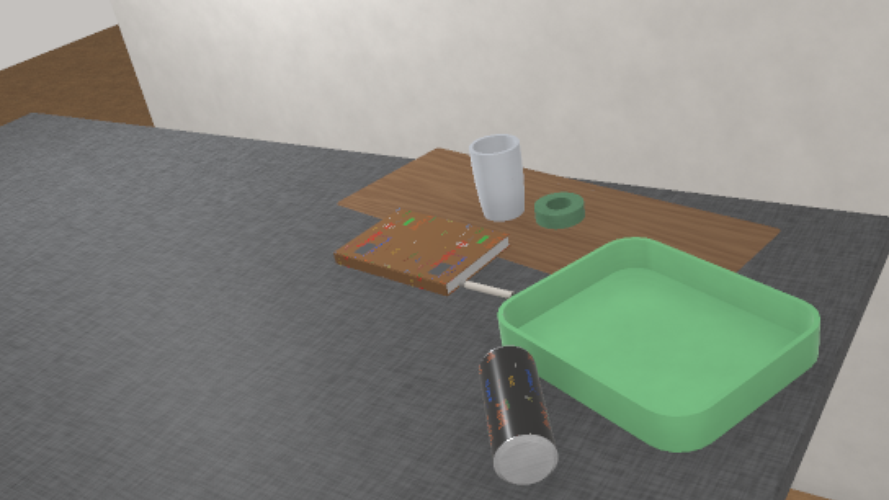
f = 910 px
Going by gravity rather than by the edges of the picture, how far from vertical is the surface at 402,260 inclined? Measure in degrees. ~90 degrees.
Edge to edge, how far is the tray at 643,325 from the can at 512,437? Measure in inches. ~0.4 inches.
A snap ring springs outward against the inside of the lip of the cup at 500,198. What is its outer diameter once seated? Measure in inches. ~2.1 inches.
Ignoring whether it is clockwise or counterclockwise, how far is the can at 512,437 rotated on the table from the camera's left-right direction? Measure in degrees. ~87 degrees.
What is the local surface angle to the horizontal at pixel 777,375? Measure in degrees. ~90 degrees.
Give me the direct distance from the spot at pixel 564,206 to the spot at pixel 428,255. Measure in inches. ~7.6 inches.
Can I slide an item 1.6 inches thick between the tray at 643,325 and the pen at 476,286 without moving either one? No.
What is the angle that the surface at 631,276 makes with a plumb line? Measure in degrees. ~89 degrees.
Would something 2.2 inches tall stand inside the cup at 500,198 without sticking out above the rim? Yes.
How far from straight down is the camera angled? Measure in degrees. ~61 degrees.
